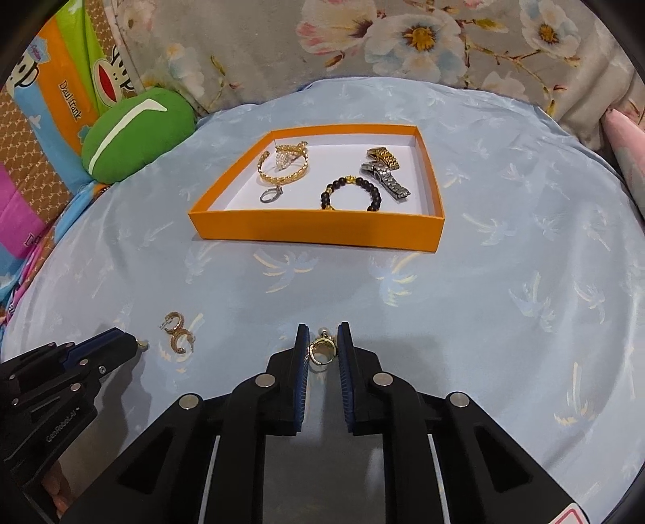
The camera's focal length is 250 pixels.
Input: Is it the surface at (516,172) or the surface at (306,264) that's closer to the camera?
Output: The surface at (306,264)
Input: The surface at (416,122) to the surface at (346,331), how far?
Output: 0.387 m
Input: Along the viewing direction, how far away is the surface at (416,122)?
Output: 0.343 m
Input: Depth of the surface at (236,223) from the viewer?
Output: 0.191 m
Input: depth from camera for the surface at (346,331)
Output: 0.114 m
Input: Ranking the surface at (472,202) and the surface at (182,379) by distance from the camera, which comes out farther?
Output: The surface at (472,202)
